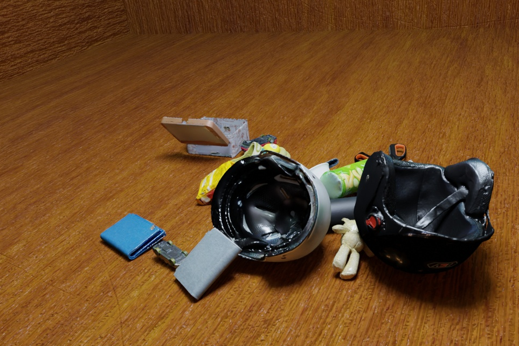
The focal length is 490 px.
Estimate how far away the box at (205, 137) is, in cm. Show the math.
Edge pixels: (161, 123), (248, 127)
True size ≈ 26.8 cm
Apparent size = √((248 - 161)² + (127 - 123)²) = 87 px
Depth = focal length · true size / apparent size = 490 · 26.8 / 87 = 150.9 cm
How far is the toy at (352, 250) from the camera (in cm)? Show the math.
Edge pixels: (347, 218), (347, 279)
True size ≈ 12.5 cm
Apparent size = 279 - 218 = 61 px
Depth = focal length · true size / apparent size = 490 · 12.5 / 61 = 100.4 cm
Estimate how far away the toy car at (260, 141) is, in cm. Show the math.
Edge pixels: (241, 146), (276, 137)
True size ≈ 11.2 cm
Apparent size = √((276 - 241)² + (146 - 137)²) = 36 px
Depth = focal length · true size / apparent size = 490 · 11.2 / 36 = 152.4 cm
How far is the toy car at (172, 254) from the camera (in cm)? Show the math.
Edge pixels: (153, 245), (179, 264)
True size ≈ 7.0 cm
Apparent size = √((179 - 153)² + (264 - 245)²) = 32 px
Depth = focal length · true size / apparent size = 490 · 7.0 / 32 = 107.2 cm
